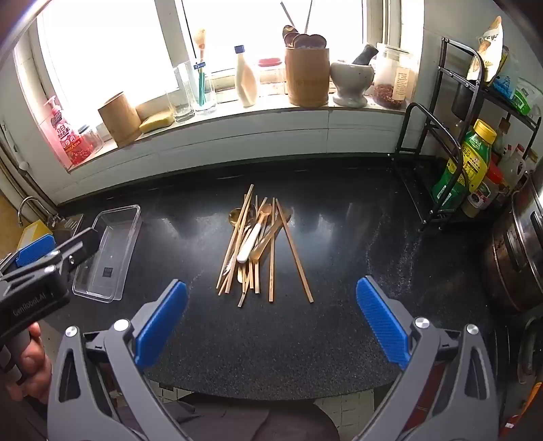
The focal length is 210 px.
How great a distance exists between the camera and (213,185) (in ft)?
1.80

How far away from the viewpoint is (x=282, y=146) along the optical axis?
0.50m

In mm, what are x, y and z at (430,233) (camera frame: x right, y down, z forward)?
(374, 25, 391)

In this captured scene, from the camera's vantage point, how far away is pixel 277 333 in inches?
12.65

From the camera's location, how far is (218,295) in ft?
1.22

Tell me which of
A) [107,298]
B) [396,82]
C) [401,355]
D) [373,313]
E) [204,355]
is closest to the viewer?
[401,355]

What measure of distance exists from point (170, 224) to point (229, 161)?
0.22 m

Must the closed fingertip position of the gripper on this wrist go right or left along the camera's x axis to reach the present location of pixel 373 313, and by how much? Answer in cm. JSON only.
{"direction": "right", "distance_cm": 5.0}

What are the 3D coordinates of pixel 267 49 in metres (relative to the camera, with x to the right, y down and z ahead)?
(-0.010, -0.388, 0.345)

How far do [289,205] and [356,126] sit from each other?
0.849ft

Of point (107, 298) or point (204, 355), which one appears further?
point (107, 298)

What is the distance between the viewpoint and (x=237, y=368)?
290mm

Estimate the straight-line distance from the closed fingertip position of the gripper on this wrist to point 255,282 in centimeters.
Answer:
25.3

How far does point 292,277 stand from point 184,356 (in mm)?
258

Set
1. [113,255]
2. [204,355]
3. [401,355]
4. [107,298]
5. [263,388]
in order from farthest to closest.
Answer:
[113,255] > [107,298] > [204,355] > [263,388] > [401,355]

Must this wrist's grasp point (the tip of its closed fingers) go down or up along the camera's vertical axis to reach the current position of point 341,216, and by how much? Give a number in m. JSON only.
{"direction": "up", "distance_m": 0.050}

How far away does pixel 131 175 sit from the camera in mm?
545

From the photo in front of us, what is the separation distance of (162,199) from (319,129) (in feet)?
1.53

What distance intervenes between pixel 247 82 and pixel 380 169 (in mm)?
420

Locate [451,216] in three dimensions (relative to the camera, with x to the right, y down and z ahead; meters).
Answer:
(0.411, -0.015, 0.347)

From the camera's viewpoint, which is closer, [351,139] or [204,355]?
[204,355]

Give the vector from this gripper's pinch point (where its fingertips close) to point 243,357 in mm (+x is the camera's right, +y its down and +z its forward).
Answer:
(-51, 194, 171)

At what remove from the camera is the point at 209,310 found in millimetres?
355

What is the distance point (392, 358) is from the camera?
0.209 ft

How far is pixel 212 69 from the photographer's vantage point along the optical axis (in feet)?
1.45

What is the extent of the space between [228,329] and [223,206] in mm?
290

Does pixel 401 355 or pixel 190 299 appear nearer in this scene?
pixel 401 355
